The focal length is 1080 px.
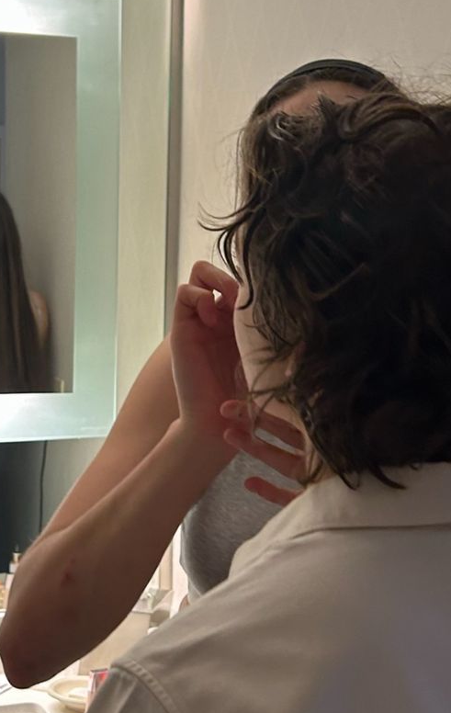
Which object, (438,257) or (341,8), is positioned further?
(341,8)

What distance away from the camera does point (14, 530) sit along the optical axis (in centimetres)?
194

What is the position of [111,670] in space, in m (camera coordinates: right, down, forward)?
(-0.05, 0.14, 0.47)

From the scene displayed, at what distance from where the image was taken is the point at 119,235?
201 centimetres

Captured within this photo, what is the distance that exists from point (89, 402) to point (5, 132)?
19.6 inches

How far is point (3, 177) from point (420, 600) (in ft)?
5.14

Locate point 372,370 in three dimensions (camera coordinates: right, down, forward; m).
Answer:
(0.06, 0.01, 0.47)

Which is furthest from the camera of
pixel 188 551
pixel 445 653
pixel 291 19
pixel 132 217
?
pixel 132 217

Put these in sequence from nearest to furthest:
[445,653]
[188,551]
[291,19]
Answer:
[445,653] → [188,551] → [291,19]

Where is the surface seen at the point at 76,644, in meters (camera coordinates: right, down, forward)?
(-0.12, 0.24, 0.89)

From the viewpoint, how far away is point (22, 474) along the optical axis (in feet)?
6.36

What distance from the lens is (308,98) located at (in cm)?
96

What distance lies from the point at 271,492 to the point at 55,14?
144 cm

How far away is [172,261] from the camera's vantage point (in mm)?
2031

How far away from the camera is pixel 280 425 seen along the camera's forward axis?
658 mm

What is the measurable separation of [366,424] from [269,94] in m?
0.61

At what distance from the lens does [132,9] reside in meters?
1.99

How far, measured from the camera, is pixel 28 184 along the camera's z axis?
1902 millimetres

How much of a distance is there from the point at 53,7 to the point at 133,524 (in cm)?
131

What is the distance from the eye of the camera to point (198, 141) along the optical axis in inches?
75.9

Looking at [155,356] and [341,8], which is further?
[341,8]

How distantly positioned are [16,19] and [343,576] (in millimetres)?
1633
